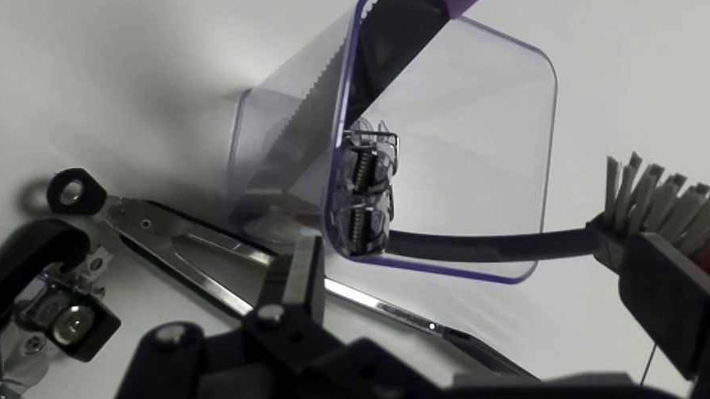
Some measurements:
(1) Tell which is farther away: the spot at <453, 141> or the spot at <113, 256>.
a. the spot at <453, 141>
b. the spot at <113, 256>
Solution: a
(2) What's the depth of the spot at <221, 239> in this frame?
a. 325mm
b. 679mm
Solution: a
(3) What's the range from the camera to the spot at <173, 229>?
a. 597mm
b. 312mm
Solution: b
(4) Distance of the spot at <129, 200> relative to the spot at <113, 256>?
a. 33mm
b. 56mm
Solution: a
